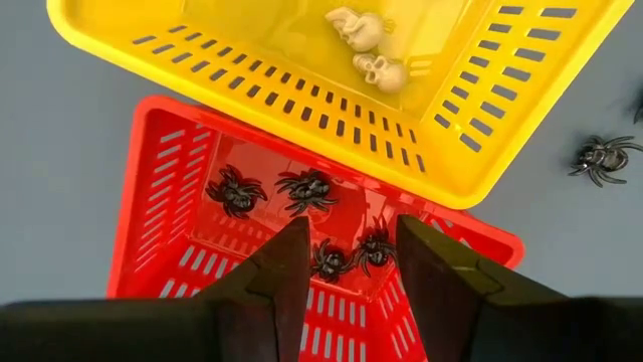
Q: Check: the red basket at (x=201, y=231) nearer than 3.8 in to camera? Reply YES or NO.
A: NO.
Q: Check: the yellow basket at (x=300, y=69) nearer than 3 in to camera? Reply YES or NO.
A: NO.
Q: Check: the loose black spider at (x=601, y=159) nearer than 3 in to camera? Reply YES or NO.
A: NO.
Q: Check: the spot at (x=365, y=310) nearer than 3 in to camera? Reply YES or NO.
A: NO.
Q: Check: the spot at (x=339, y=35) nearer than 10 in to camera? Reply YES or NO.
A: YES.
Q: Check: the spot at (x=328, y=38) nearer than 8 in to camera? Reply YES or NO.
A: YES.
